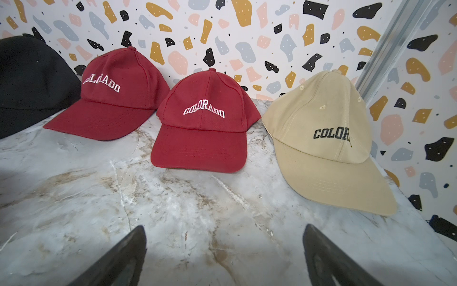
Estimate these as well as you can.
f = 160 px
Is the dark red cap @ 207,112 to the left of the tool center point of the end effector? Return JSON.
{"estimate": true}
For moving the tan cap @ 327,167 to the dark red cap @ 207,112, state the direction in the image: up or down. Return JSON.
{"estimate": "up"}
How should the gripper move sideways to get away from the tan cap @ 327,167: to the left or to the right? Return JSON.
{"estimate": "left"}
